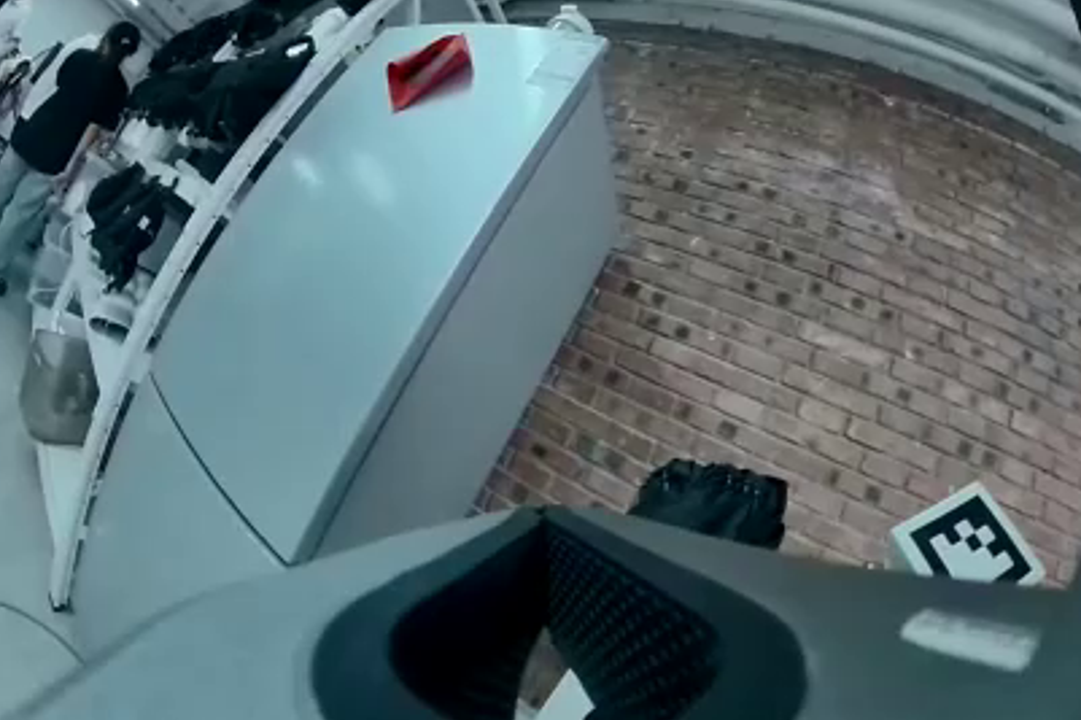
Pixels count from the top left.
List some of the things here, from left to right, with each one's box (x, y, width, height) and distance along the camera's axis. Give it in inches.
- black clothing pile: [129, 38, 186, 110]; 27.3 in
- red cloth: [388, 35, 84, 78]; 24.4 in
- black clothing pile: [628, 458, 159, 89]; 8.4 in

